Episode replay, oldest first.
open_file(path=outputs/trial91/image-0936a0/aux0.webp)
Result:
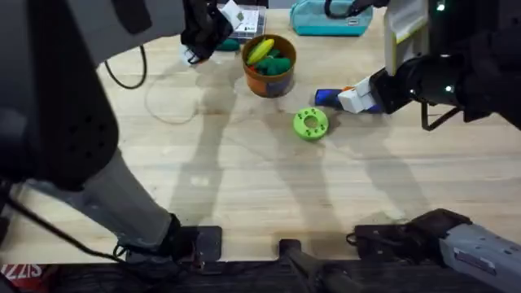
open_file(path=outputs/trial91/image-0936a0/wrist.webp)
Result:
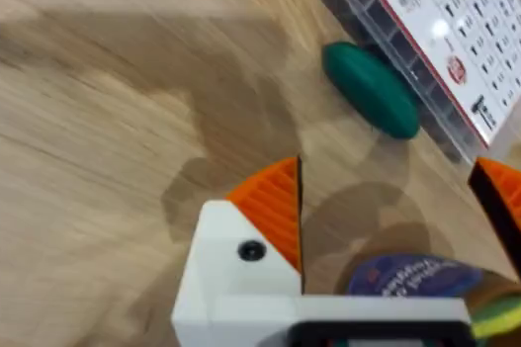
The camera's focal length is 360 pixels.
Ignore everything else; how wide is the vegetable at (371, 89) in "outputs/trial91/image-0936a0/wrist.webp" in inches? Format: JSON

{"estimate_in": 1.4}

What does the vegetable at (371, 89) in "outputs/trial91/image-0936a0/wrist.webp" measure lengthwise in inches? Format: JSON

{"estimate_in": 3.6}

